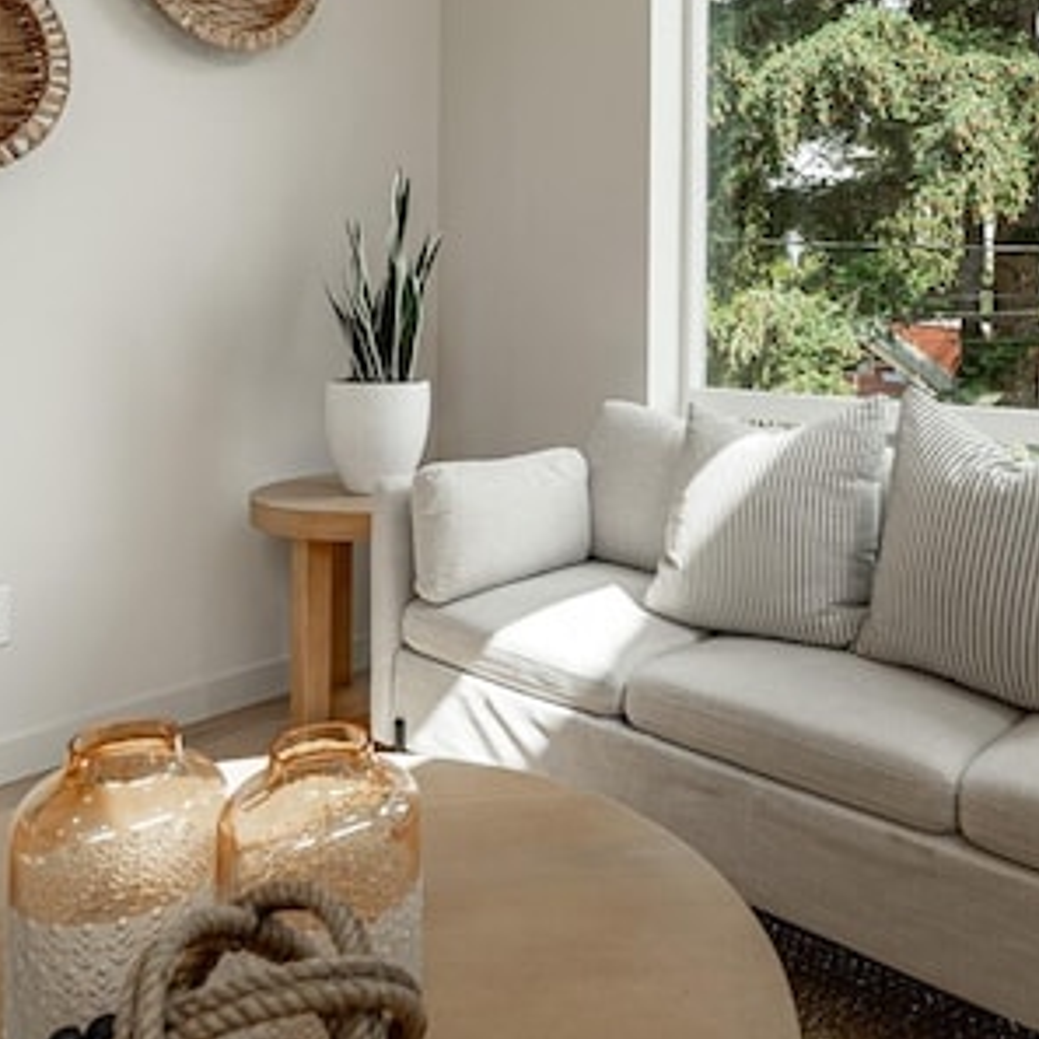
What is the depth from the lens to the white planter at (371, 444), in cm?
273.6
